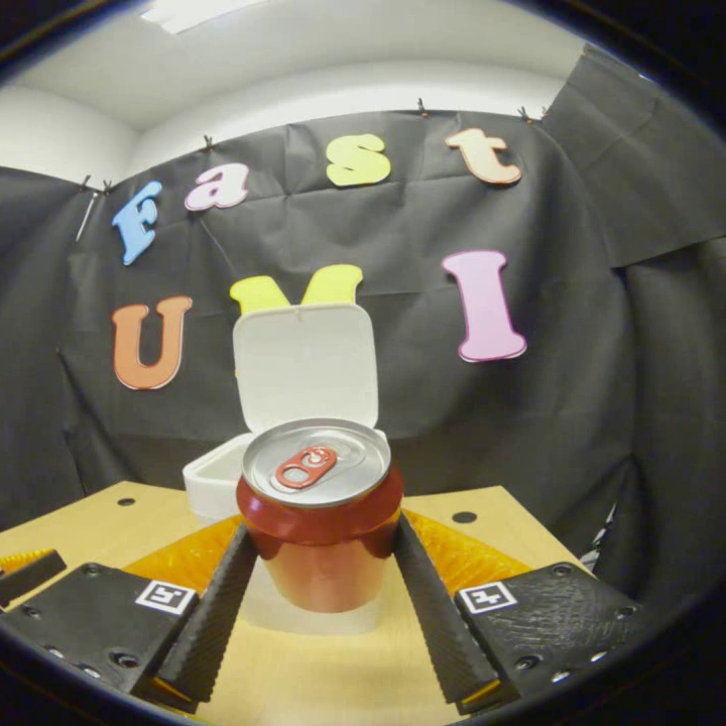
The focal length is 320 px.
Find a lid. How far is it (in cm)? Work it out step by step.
Location: (301, 344)
Opposite edges: (237, 372), (375, 363)
Apparent size = √((375 - 237)² + (372 - 363)²) = 138 px
True size ≈ 18.8 cm
Distance = focal length · true size / apparent size = 320 · 18.8 / 138 = 43.6 cm
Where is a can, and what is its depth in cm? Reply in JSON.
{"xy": [320, 485], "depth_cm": 9.9}
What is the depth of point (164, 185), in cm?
88.9
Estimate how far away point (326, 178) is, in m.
0.779
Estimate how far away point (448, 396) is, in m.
0.697
